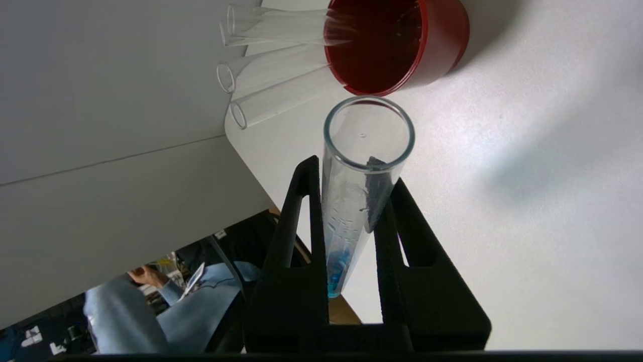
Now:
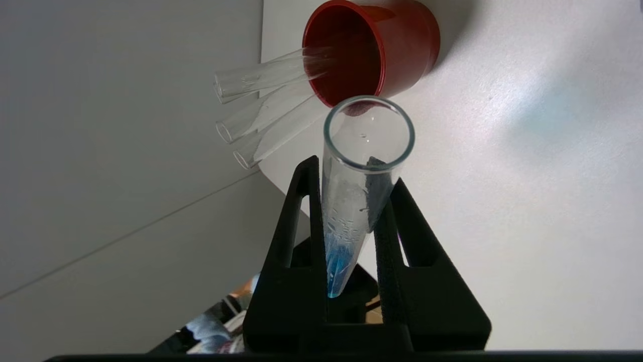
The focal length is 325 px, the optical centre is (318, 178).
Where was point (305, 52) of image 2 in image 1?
[330, 13]
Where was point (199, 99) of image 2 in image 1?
[180, 38]
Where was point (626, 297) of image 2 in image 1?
[570, 333]
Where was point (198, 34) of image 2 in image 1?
out of view
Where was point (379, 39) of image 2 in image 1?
[424, 21]
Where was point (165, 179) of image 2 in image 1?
[119, 119]
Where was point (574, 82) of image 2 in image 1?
[590, 121]
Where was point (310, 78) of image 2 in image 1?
[327, 44]
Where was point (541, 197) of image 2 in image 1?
[521, 226]
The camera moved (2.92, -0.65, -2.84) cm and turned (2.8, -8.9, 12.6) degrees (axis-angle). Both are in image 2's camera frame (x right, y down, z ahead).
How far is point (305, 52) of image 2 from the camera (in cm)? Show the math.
Match in image 1: (330, 13)
Lens distortion: small
With the camera's turn undone = (330, 13) rotated by (-2.8, 8.9, -12.6) degrees = (346, 27)
Shift in x = 346 − 305 = 41 px
Pixels from centre = 346 − 318 = 28 px
Depth = (focal length × move right − pixels from centre × move ahead) ÷ shift = (325 × 2.92 − 28 × (-2.84)) ÷ 41 = (949 − (-79.52)) ÷ 41 = 1028.52 ÷ 41 = 25.1 cm
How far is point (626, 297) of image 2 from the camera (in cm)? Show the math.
Match in image 1: (570, 333)
Lens distortion: small
With the camera's turn undone = (570, 333) rotated by (-2.8, 8.9, -12.6) degrees = (708, 304)
Shift in x = 708 − 626 = 82 px
Pixels from centre = 708 − 318 = 390 px
Depth = (focal length × move right − pixels from centre × move ahead) ÷ shift = (325 × 2.92 − 390 × (-2.84)) ÷ 82 = (949 − (-1107.6)) ÷ 82 = 2056.6 ÷ 82 = 25.1 cm
